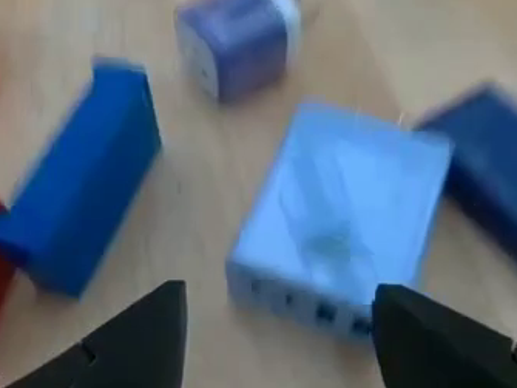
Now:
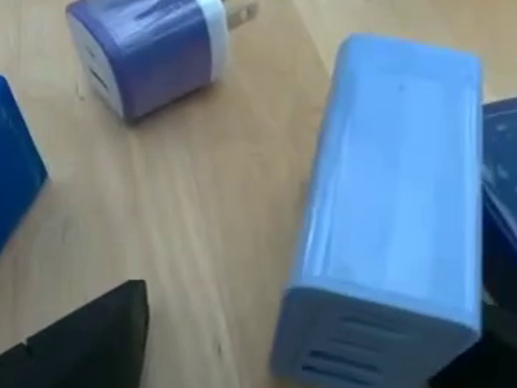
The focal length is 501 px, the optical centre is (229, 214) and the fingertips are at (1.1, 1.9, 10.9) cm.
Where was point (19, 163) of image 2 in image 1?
[148, 137]
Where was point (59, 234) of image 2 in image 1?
[175, 189]
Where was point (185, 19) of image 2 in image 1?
[270, 22]
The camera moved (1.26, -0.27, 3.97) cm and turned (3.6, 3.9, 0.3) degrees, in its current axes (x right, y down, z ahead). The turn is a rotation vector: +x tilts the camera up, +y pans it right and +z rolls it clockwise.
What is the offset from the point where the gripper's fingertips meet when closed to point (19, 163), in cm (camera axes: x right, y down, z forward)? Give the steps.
Same point in image 1: (148, 137)
Lens distortion: small
Without the rotation = (148, 137) rotated by (-3.6, -3.9, -0.3) degrees = (113, 169)
Parallax in x = 113 - 19 = 94 px
Pixels from centre = 113 - 229 = -116 px
Depth = (focal length * move right - pixels from centre * move ahead) / parallax = (501 * 1.26 - (-116) * 3.97) / 94 = (631.26 - (-460.52)) / 94 = 1091.78 / 94 = 11.6 cm
Right of the camera = (x - centre x) * depth / focal length = (19 - 229) * 11.6 / 501 = -4.9 cm
Down from the camera = (y - centre y) * depth / focal length = (163 - 214) * 11.6 / 501 = -1.2 cm
Offset = (right, down, depth) - fingertips = (-4.9, -1.2, 11.6) - (1.1, 1.9, 10.9) = (-6.0, -3.1, 0.7) cm
Between the fingers? no
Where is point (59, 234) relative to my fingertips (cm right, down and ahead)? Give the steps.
Same point in image 1: (175, 189)
Lens distortion: small
Without the rotation = (175, 189) rotated by (-3.6, -3.9, -0.3) degrees = (140, 221)
Parallax in x = 140 - 59 = 81 px
Pixels from centre = 140 - 229 = -89 px
Depth = (focal length * move right - pixels from centre * move ahead) / parallax = (501 * 1.26 - (-89) * 3.97) / 81 = (631.26 - (-353.33)) / 81 = 984.59 / 81 = 12.2 cm
Right of the camera = (x - centre x) * depth / focal length = (59 - 229) * 12.2 / 501 = -4.1 cm
Down from the camera = (y - centre y) * depth / focal length = (234 - 214) * 12.2 / 501 = 0.5 cm
Offset = (right, down, depth) - fingertips = (-4.1, 0.5, 12.2) - (1.1, 1.9, 10.9) = (-5.2, -1.4, 1.3) cm
Between the fingers? no
